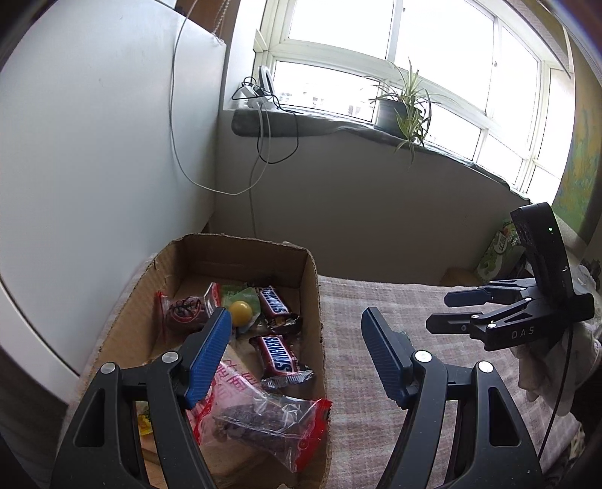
The spot at pixel (160, 235) is at a depth of 36.4 cm.
The range from the camera to the spot at pixel (205, 318) is 20.4 cm.
The depth gap between the spot at pixel (157, 208) and the farther spot at pixel (253, 111) is 19.6 cm.
The z-distance from the camera to the spot at pixel (371, 429) is 16.0 cm.
The camera depth at the spot at pixel (280, 123) is 55.5 cm.
The distance from the camera to the spot at pixel (241, 357) is 20.5 cm.
As the crow flies, the spot at pixel (160, 235) to the spot at pixel (241, 357) is 28.2 cm.
